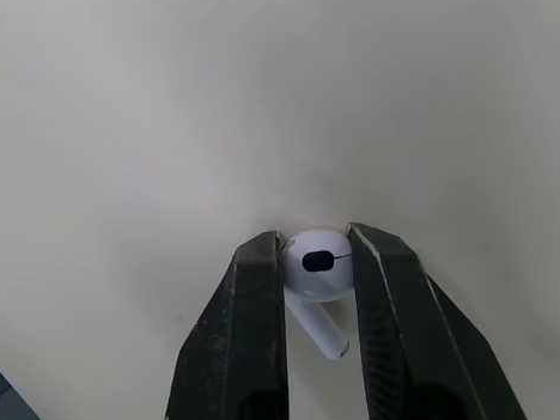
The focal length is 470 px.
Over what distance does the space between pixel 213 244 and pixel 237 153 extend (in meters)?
0.022

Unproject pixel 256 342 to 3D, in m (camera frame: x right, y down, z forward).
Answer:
(-0.003, 0.019, 0.066)

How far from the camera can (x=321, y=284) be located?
94 mm

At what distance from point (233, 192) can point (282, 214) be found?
0.039ft

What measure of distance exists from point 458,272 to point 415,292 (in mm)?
39

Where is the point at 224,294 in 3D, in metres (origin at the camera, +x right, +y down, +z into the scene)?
(-0.009, 0.013, 0.074)

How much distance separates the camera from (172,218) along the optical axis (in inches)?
4.10

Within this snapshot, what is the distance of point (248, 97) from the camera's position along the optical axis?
9.6 centimetres

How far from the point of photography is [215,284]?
0.109m

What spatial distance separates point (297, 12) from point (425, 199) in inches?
1.86

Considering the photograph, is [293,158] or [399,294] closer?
[399,294]

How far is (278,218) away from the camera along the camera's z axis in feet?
0.341

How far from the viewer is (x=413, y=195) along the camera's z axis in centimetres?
10.1

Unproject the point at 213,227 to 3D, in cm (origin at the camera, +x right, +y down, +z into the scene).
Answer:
(-1.5, 0.4, 10.5)

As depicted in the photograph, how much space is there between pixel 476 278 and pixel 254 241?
5.3cm

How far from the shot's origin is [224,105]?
9.7cm

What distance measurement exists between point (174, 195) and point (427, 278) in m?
0.057

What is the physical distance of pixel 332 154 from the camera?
0.099 m

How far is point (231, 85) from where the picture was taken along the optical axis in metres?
0.095
